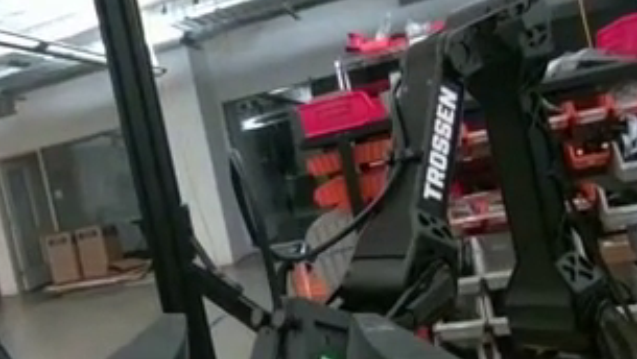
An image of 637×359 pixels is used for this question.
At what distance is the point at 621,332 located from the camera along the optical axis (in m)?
0.634

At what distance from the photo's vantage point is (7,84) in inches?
199.61

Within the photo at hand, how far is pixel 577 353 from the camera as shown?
0.629 m

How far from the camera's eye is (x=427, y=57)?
21.90 inches

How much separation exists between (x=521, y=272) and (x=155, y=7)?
183.99 inches

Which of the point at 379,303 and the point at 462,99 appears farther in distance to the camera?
the point at 462,99

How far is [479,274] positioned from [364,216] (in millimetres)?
1696

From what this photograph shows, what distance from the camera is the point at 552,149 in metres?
0.622

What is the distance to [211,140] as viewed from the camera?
5.157m

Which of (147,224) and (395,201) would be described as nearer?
(395,201)

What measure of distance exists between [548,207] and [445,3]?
4783mm

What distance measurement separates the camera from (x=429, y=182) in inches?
20.08

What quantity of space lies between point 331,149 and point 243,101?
2.659 meters

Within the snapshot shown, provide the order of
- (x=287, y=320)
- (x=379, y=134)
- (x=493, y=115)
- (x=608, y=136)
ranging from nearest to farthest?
1. (x=287, y=320)
2. (x=493, y=115)
3. (x=608, y=136)
4. (x=379, y=134)

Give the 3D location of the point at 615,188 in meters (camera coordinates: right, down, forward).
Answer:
(0.834, 0.032, 2.120)

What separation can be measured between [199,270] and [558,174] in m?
0.336

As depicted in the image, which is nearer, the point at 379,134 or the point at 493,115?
the point at 493,115

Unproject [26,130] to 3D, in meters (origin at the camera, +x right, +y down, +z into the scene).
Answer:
(-2.314, -0.400, 5.096)

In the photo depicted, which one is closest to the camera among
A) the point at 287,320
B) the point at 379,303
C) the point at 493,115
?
the point at 287,320

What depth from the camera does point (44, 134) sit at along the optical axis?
16.762 feet

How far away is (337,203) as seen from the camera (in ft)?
8.550

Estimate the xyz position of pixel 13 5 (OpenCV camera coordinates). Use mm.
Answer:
(-2056, -1188, 4366)

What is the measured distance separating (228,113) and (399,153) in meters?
4.710
